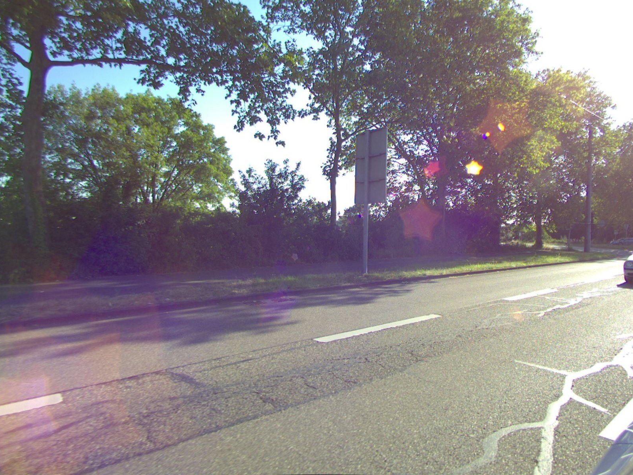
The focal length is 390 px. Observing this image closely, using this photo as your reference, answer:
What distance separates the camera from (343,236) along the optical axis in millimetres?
19957

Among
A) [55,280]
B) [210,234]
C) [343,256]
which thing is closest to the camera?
[55,280]

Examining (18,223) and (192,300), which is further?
(18,223)

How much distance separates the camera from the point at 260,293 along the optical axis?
9.17 metres

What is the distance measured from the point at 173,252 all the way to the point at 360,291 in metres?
6.58

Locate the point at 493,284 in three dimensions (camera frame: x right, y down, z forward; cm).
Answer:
(529, 135, 1167)

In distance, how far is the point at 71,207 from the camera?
37.7 feet

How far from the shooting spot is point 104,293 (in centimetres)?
870

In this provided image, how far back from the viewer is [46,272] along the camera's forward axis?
34.7 ft

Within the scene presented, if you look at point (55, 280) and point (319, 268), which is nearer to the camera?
point (55, 280)

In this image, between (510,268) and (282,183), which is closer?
(510,268)

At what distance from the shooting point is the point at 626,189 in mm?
50247

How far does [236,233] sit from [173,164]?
139 ft

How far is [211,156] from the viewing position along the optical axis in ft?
160

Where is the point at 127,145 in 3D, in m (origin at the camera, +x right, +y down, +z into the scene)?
(-20.04, -9.36, 41.80)

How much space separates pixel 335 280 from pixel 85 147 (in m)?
42.8

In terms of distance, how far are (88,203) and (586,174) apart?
1697 inches

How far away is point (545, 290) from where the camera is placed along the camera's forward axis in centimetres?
1033

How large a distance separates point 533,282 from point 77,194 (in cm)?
1448

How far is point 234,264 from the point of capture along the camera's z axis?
49.1 ft

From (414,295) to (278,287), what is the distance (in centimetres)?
335

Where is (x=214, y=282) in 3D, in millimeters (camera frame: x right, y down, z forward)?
(-2741, 1166, 10626)

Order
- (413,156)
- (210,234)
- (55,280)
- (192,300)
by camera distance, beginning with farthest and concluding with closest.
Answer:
1. (413,156)
2. (210,234)
3. (55,280)
4. (192,300)
